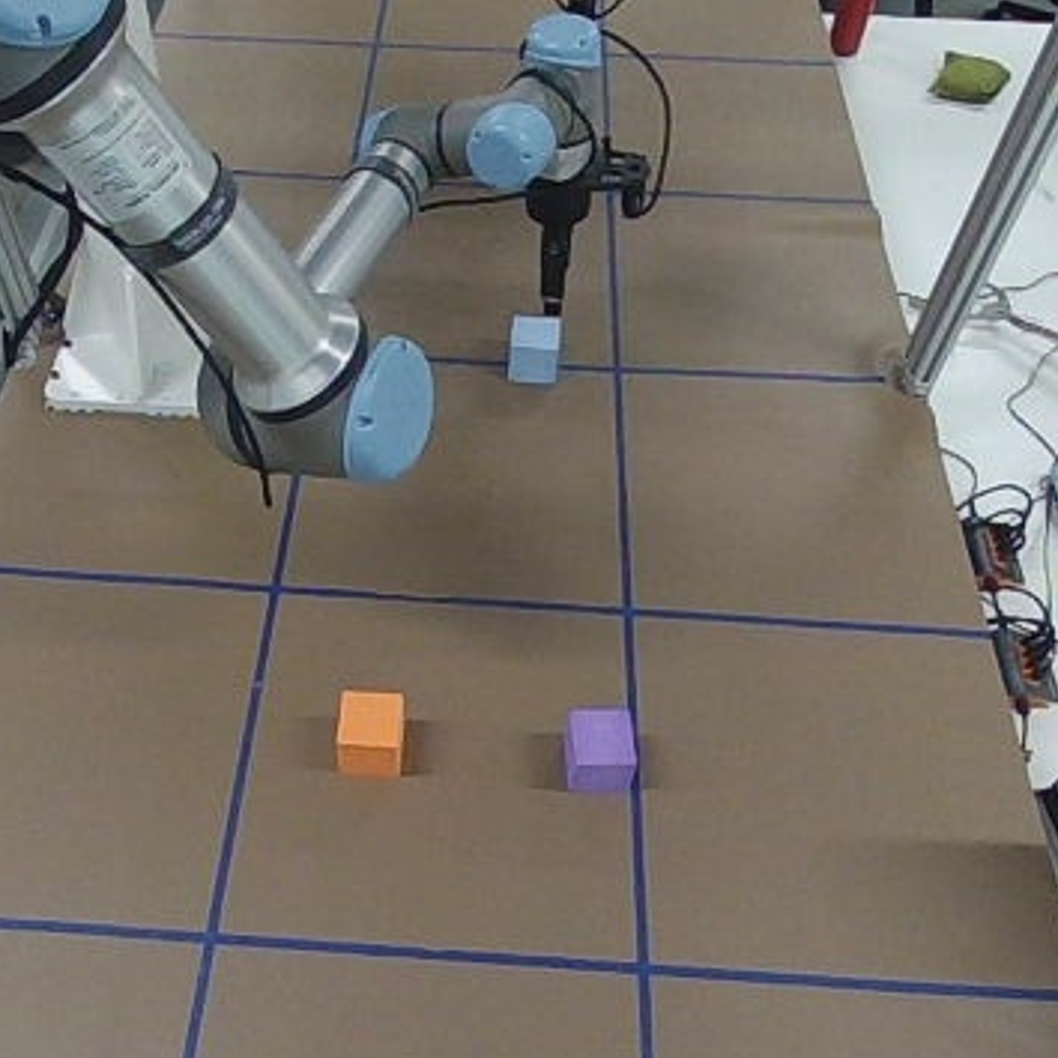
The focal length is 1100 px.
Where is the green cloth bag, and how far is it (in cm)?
(963, 76), 201.4 cm
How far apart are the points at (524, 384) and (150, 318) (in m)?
0.481
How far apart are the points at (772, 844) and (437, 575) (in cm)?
46.2
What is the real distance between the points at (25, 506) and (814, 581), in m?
0.927
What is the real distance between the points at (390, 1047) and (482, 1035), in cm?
8.2
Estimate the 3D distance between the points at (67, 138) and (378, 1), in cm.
161.6
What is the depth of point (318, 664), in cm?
119.2
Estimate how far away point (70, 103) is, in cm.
63.4
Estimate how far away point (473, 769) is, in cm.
111.7
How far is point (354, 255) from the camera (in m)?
1.060
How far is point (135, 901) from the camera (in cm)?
103.9
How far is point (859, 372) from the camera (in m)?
1.454
